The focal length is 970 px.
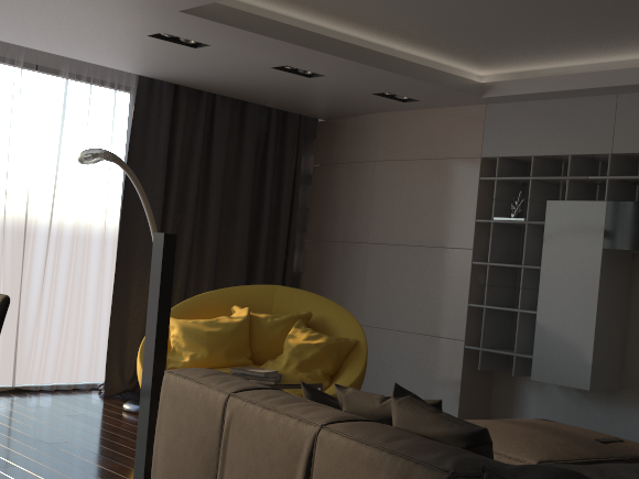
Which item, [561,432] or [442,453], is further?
[561,432]

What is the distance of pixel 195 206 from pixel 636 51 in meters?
3.77

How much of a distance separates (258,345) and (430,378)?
1.66 m

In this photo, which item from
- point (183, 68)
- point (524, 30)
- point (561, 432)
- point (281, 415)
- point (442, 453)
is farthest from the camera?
point (183, 68)

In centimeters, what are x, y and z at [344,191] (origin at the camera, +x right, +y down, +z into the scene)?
(22, -43, 857)

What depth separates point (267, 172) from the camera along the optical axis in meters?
8.65

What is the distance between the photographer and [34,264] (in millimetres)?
7525

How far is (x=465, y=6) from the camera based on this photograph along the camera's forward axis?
542cm

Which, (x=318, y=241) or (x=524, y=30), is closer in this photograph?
(x=524, y=30)

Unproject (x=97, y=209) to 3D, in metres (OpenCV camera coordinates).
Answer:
(-1.78, -0.24, 7.89)

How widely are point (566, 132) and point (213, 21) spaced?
2654mm

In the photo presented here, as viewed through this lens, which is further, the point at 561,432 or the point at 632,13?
the point at 632,13

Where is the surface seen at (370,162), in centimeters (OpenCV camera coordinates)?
(44, -65, 825)

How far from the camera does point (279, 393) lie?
12.2 ft

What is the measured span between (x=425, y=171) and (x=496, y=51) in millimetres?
1538

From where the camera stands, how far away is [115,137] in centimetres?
802

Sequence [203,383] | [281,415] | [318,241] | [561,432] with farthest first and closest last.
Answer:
[318,241], [561,432], [203,383], [281,415]

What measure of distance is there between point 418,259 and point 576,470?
17.1ft

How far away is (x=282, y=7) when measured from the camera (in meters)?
5.84

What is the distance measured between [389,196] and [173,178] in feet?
5.80

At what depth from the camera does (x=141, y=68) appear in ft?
23.8

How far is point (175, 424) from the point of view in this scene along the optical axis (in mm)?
4111

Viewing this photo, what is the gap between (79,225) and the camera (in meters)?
7.80
